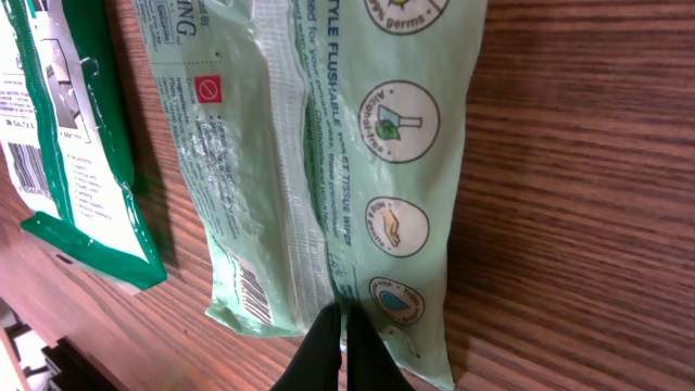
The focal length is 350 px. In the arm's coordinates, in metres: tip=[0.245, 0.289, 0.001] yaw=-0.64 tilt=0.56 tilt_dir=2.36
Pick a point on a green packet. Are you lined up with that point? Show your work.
Green packet: at (63, 137)
Going straight down, the gripper lands at: (369, 295)
Error right in the picture: about -0.165 m
Error up in the picture: about 0.033 m
Picture right, in the arm's axes = (cos(yaw), sin(yaw)) = (cos(-0.64), sin(-0.64)) = (0.802, -0.597)
Picture up, in the arm's axes = (-sin(yaw), cos(yaw)) = (0.597, 0.802)
Move = error right * picture right + error up * picture up = -0.165 * (0.802, -0.597) + 0.033 * (0.597, 0.802) = (-0.113, 0.125) m
Goal = tip + move = (0.245, 0.289) + (-0.113, 0.125) = (0.132, 0.414) m
Length of the move = sqrt((-0.113)^2 + 0.125^2) = 0.169 m
Lined up (within 0.02 m)? 0.169 >= 0.02, so no
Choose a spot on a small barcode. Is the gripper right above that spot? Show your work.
Small barcode: at (27, 158)
Going straight down, the gripper lands at: (369, 295)
Error right in the picture: about -0.212 m
Error up in the picture: about 0.017 m
Picture right, in the arm's axes = (cos(yaw), sin(yaw)) = (cos(-0.64), sin(-0.64)) = (0.802, -0.597)
Picture up, in the arm's axes = (-sin(yaw), cos(yaw)) = (0.597, 0.802)
Move = error right * picture right + error up * picture up = -0.212 * (0.802, -0.597) + 0.017 * (0.597, 0.802) = (-0.160, 0.140) m
Goal = tip + move = (0.245, 0.289) + (-0.160, 0.140) = (0.085, 0.429) m
Length of the move = sqrt((-0.160)^2 + 0.140^2) = 0.213 m
Lined up (within 0.02 m)? 0.213 >= 0.02, so no
